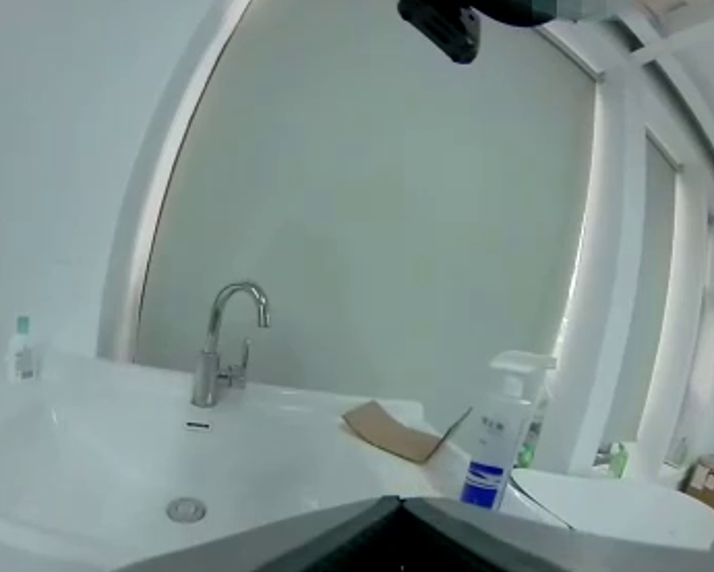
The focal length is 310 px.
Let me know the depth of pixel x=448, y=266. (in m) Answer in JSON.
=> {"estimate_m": 1.004}
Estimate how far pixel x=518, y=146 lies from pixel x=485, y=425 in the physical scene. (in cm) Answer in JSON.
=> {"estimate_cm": 113.9}
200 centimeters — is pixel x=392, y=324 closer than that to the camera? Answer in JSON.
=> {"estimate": true}
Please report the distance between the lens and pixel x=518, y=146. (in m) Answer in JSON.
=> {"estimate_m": 1.098}
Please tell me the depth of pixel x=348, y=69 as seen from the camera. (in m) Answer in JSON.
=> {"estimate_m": 0.932}
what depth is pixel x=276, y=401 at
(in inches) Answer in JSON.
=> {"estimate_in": 26.0}
